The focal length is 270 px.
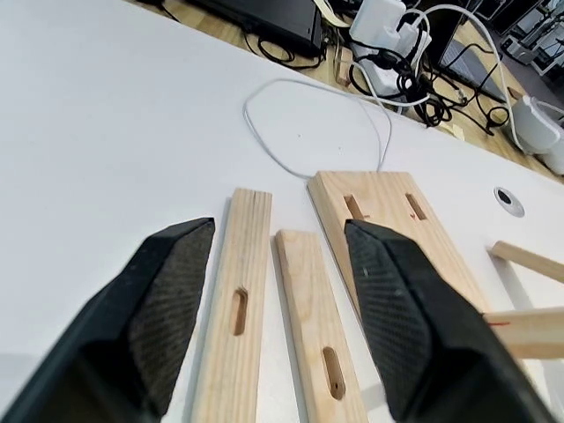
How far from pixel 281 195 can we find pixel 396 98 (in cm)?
34.1

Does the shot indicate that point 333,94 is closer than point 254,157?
No

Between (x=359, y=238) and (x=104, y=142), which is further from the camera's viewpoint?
(x=104, y=142)

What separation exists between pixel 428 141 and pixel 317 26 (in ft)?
1.018

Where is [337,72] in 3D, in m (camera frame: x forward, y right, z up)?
(0.505, 0.109, 0.274)

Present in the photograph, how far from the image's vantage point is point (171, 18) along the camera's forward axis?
1.349ft

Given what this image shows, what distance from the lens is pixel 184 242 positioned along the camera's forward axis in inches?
2.97

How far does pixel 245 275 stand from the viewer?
0.211 m

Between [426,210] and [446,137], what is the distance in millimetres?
273

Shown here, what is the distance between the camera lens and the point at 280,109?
1.223ft

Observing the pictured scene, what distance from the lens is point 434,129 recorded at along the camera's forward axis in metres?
0.504

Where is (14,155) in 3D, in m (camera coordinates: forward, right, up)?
(0.215, -0.216, 0.051)

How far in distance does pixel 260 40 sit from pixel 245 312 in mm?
458

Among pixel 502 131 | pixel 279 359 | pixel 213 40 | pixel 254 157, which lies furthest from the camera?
pixel 502 131

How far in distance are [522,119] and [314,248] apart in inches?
25.76

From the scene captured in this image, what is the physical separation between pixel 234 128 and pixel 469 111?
0.614 metres

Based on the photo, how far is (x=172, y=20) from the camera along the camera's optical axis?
39.8cm

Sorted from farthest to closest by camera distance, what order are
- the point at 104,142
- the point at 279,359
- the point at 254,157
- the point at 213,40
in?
1. the point at 213,40
2. the point at 254,157
3. the point at 104,142
4. the point at 279,359

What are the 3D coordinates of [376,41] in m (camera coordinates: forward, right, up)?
(0.508, 0.184, 0.334)

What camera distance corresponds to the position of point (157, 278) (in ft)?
0.202

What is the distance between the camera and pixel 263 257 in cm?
22.3

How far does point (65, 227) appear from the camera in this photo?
20.1 centimetres

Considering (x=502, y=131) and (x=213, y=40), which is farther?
(x=502, y=131)
